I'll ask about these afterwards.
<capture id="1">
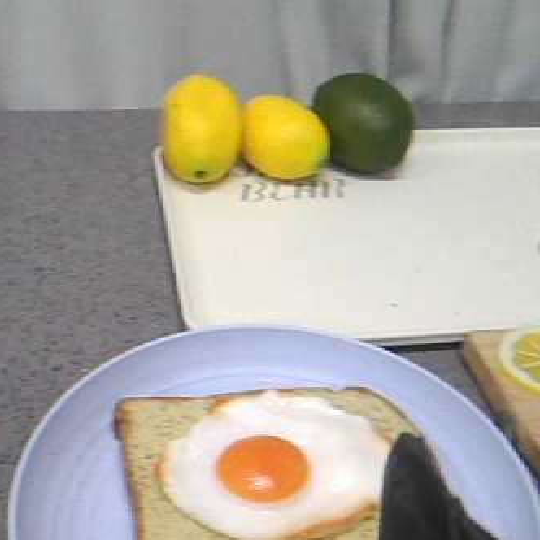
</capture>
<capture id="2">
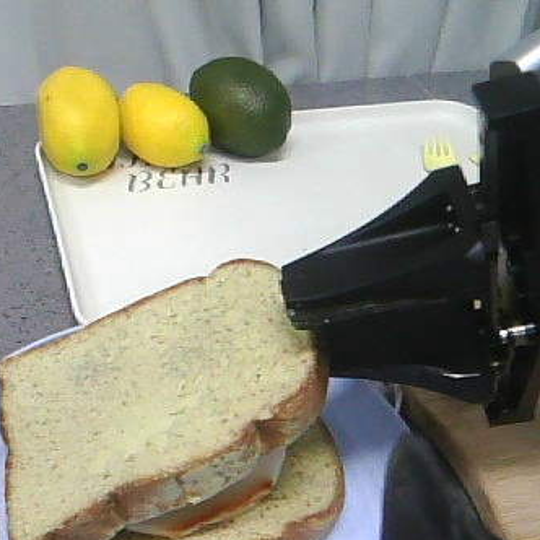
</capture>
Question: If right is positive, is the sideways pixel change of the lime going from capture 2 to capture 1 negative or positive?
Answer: Positive

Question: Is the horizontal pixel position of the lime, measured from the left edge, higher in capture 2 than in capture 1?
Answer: No

